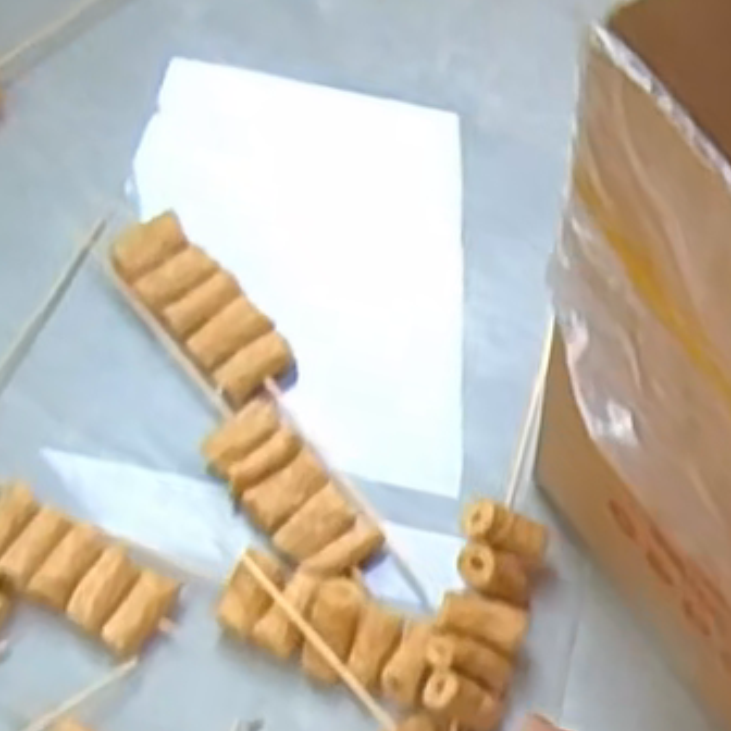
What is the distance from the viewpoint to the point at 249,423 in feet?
2.083

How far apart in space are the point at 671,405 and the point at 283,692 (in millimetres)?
282

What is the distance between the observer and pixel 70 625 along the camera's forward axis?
613mm

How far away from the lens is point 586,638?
1.987ft

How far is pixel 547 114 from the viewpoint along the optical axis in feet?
2.341

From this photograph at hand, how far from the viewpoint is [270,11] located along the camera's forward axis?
0.747m

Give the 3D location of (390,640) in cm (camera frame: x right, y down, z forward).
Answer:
(1.1, 11.7, 58.8)

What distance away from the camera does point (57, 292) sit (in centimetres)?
68.6

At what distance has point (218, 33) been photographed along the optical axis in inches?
29.01

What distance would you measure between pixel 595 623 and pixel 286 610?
0.137 m

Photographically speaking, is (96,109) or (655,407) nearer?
(655,407)

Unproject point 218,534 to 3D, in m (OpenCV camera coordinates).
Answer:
(-0.065, 0.075, 0.626)

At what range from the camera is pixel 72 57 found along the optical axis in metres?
0.739

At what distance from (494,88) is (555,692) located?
313 mm

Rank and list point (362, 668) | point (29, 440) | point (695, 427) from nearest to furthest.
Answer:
point (695, 427)
point (362, 668)
point (29, 440)

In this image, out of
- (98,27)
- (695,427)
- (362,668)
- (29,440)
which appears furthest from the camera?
(98,27)

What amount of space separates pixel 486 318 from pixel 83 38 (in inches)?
10.11

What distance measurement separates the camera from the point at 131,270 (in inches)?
26.50

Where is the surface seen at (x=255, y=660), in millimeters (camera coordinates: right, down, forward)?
(-48, 128, 602)

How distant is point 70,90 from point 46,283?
0.360ft

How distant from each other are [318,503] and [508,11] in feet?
0.941

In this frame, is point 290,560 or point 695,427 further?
point 290,560

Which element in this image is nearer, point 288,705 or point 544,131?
point 288,705
